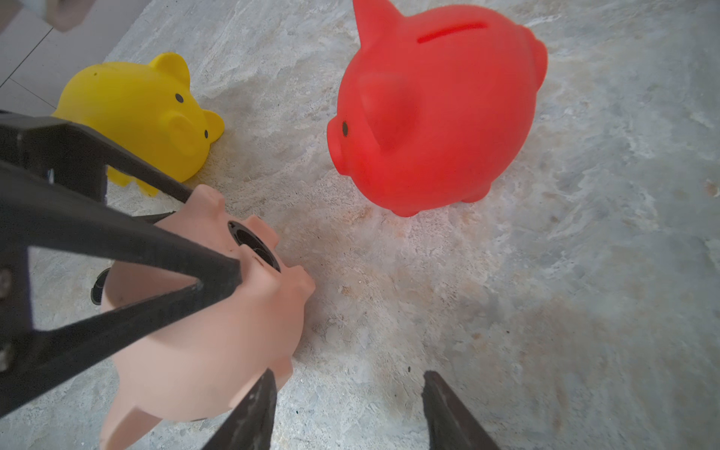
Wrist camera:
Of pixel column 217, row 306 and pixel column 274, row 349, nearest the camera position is pixel column 217, row 306.
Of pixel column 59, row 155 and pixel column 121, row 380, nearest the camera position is pixel column 121, row 380.
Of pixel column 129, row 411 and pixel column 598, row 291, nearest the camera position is pixel column 129, row 411.
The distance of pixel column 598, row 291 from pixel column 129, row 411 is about 266 mm.
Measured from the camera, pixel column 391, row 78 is 115 mm away.
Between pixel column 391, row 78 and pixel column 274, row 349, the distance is 136 mm.
